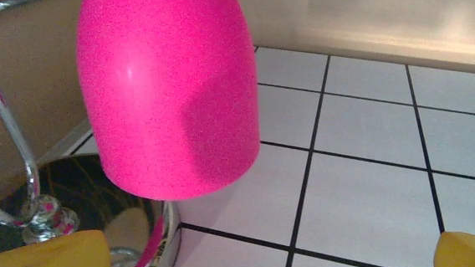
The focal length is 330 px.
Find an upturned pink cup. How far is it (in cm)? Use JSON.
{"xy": [167, 67], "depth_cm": 11.9}
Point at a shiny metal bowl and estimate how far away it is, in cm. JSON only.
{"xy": [134, 259], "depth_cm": 18.9}
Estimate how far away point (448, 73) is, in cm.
41.7
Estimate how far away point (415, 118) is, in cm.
33.8
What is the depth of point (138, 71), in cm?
11.8
